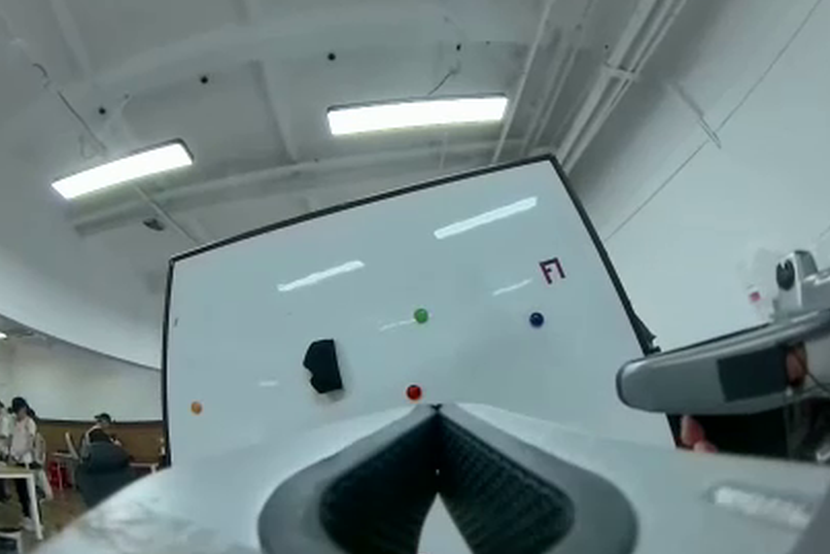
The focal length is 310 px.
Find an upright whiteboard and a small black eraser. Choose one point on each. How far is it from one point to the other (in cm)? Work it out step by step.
Upright whiteboard: at (375, 312), depth ≈ 69.0 cm
Small black eraser: at (324, 363), depth ≈ 61.4 cm
Difference across the image ≈ 14.0 cm
Depth difference = 69.0 - 61.4 = 7.6 cm
Total distance = √(difference across the image² + depth difference²) = √(14.0² + 7.6²) = 15.9 cm
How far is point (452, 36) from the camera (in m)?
2.278
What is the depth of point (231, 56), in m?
1.992
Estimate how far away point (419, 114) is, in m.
1.978
